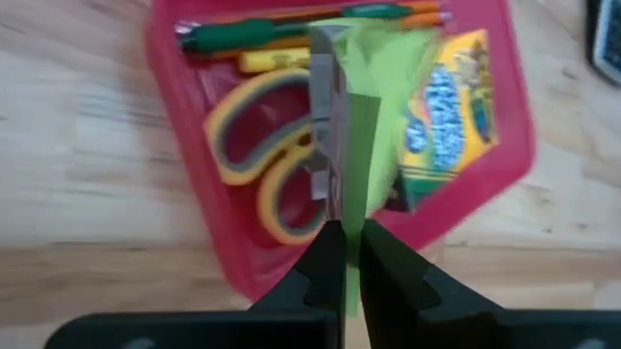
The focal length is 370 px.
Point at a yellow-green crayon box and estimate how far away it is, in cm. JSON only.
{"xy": [447, 129], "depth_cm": 19.5}
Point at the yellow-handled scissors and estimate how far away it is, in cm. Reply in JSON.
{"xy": [238, 172], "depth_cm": 15.4}
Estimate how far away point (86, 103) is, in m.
0.137
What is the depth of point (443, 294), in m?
0.063
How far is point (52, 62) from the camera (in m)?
0.131
